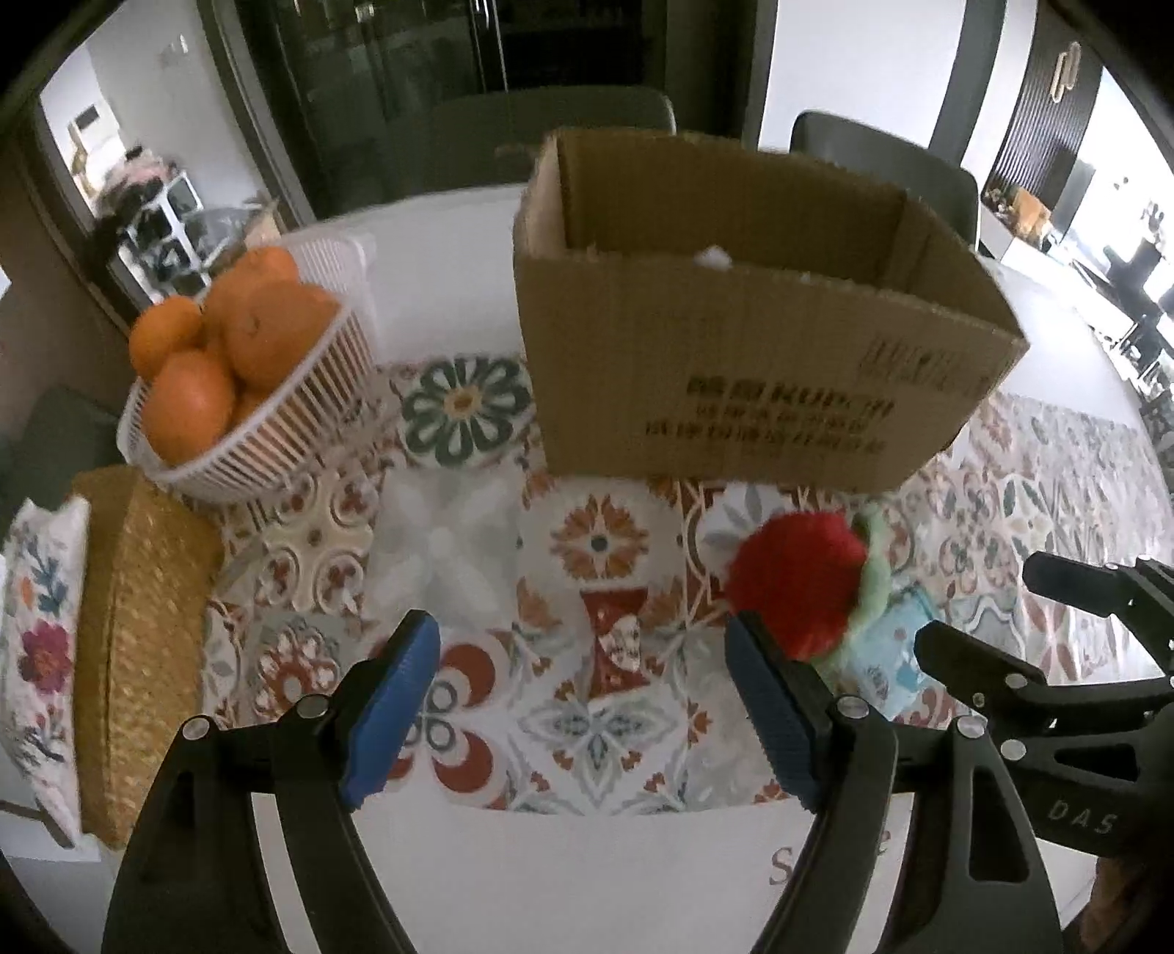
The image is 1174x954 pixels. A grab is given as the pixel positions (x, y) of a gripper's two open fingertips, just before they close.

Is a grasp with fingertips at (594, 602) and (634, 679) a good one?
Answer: No

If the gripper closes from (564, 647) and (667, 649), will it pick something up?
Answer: Yes

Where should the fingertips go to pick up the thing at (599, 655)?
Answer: [[572, 652], [657, 650]]

